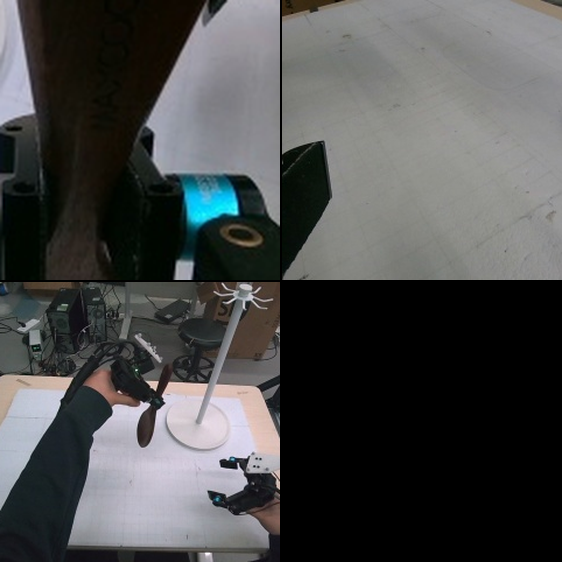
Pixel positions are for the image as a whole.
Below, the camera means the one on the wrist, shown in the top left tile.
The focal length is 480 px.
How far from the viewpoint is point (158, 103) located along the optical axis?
1.310 ft

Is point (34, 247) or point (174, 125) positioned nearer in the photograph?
point (34, 247)

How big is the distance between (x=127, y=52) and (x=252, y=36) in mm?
417

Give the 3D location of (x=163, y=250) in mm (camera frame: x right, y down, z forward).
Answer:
(4, 19, 86)

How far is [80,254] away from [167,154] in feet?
0.91

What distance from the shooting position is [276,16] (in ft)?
1.58

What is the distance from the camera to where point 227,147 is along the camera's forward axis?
40.7 centimetres

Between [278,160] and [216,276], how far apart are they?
363 mm

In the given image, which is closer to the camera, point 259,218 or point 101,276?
point 259,218

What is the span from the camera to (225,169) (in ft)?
1.31

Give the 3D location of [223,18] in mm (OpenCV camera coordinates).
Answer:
(71, -109, 459)

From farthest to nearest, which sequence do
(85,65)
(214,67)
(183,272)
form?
(214,67)
(183,272)
(85,65)

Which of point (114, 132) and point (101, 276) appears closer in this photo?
point (114, 132)

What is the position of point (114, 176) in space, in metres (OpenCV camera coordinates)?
(-0.005, 0.007, 0.092)

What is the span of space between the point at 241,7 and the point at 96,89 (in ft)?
1.40

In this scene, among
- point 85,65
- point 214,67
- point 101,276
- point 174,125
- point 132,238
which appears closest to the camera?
point 85,65

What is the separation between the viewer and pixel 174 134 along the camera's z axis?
394mm

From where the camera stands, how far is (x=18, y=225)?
0.259ft

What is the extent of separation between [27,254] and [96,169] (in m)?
0.02

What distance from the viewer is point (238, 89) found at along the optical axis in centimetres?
43.3

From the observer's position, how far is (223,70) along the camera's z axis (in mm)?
436

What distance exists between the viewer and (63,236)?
102 millimetres

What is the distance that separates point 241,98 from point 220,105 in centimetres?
2.1
